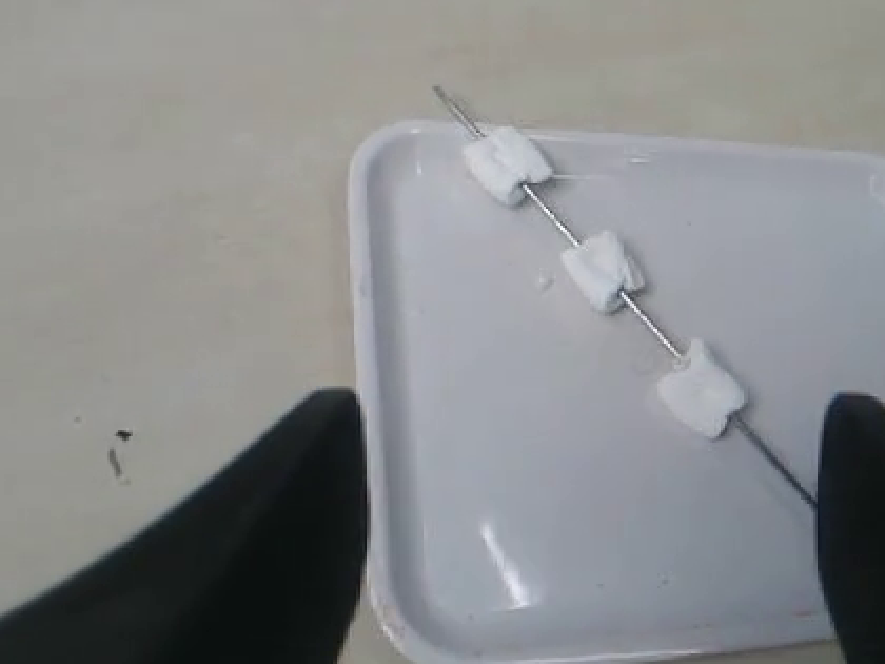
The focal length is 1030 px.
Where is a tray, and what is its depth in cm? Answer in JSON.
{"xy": [551, 574], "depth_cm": 31.9}
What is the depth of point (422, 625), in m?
0.295
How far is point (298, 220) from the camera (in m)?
0.366
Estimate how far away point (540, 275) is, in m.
0.380
